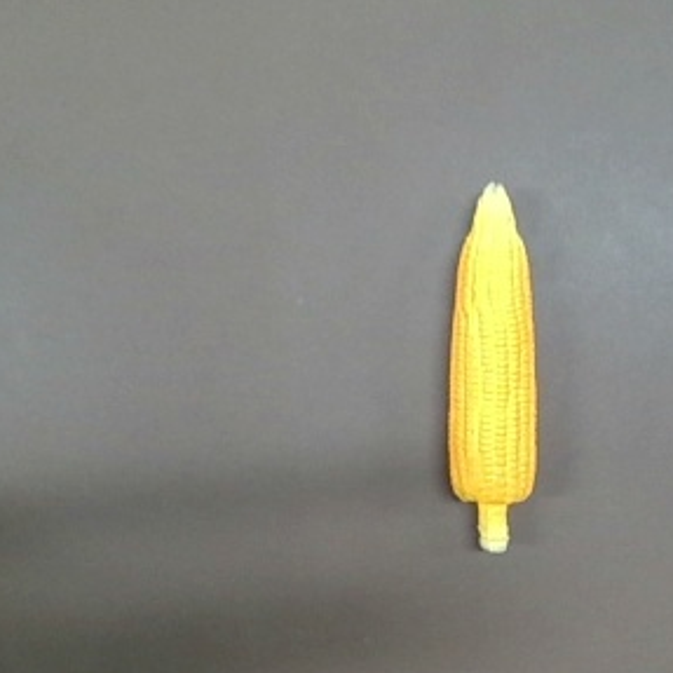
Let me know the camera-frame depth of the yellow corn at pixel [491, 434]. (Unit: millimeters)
504 mm
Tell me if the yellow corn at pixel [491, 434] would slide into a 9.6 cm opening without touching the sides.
yes
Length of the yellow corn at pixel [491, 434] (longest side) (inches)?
8.2 in
